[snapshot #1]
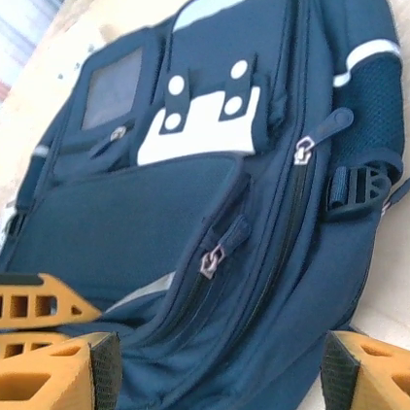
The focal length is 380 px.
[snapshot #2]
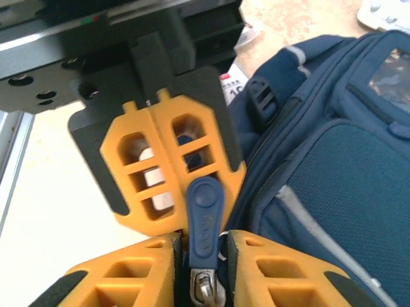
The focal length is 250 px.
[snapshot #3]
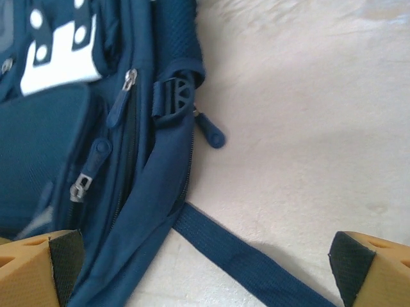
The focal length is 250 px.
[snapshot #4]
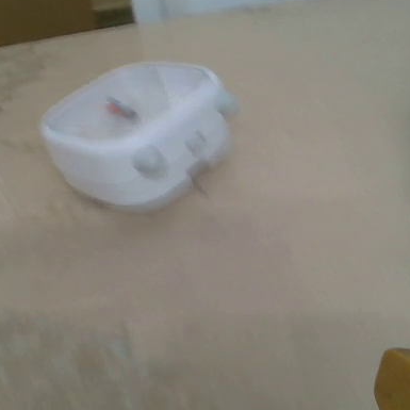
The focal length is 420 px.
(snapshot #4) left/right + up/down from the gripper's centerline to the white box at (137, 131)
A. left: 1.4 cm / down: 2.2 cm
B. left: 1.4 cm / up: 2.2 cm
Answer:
B.
